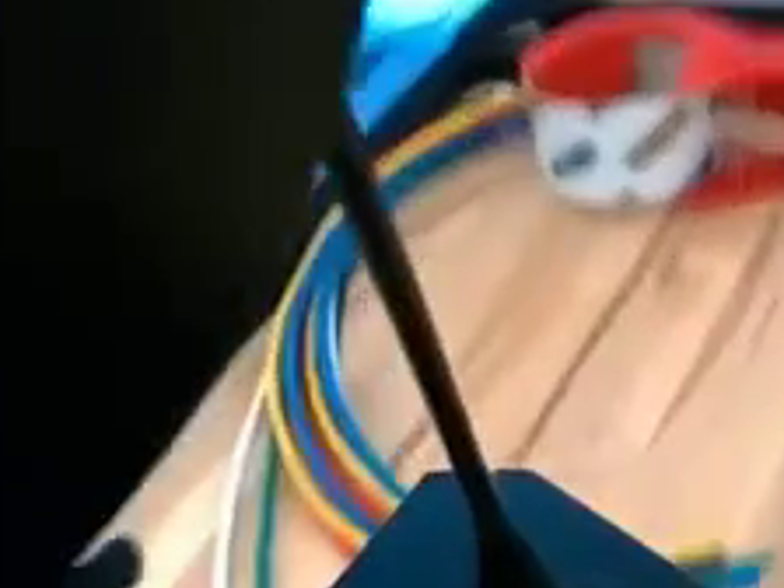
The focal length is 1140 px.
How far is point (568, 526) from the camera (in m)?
0.089
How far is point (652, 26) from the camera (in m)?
0.512
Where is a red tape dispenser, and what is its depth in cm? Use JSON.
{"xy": [677, 96], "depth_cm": 47.5}
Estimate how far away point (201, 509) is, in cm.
43.2
